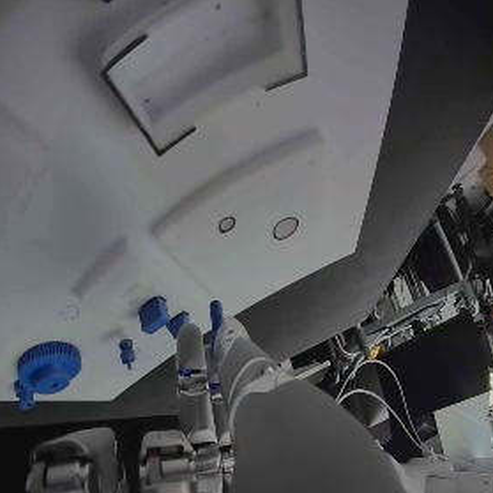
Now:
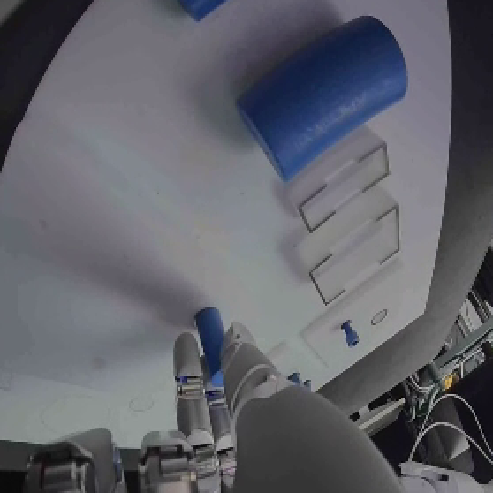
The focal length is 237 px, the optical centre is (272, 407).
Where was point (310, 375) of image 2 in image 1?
[190, 307]
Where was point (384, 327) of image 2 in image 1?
[297, 255]
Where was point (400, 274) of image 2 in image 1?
[321, 169]
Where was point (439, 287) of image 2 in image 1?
[377, 224]
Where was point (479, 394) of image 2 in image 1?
[404, 369]
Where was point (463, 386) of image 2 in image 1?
[389, 357]
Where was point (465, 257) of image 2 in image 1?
[416, 194]
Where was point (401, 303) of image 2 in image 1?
[323, 223]
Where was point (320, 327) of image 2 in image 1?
[188, 227]
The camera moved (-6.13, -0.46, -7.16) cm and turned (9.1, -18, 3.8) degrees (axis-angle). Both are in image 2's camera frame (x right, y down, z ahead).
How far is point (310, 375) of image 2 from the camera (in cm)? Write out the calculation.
Match in image 1: (190, 307)
Lens distortion: too large to triangulate
Estimated depth ≈ 30.8 cm
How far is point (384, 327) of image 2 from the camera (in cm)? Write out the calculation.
Match in image 1: (297, 255)
Lens distortion: too large to triangulate
Estimated depth ≈ 28.5 cm
